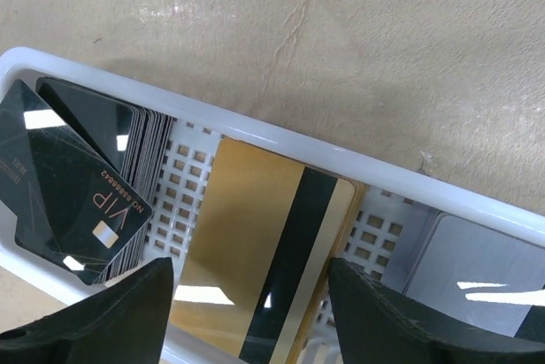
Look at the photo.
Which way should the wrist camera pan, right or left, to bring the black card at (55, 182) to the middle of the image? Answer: left
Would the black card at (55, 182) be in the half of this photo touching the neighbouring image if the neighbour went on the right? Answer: no
